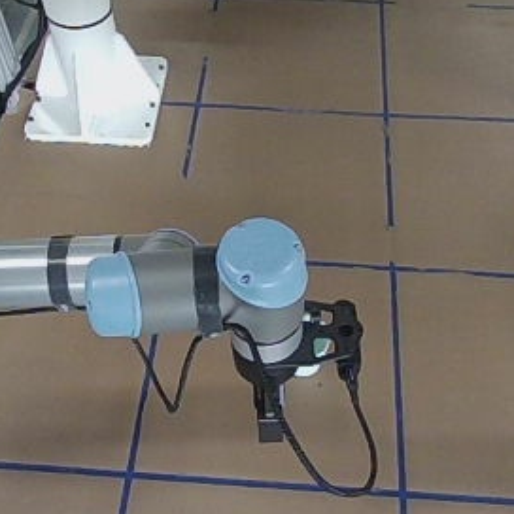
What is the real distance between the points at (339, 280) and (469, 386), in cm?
28.1
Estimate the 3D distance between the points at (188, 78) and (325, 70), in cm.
30.7
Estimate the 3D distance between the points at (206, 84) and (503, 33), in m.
0.711
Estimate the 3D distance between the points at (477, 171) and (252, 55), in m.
0.570
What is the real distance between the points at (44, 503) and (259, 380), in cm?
46.2
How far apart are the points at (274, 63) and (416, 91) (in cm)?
32.0
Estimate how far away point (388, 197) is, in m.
1.338
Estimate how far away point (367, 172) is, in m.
1.372
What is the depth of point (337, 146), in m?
1.411
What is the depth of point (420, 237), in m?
1.277
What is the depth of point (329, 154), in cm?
139.9
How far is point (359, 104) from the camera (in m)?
1.491
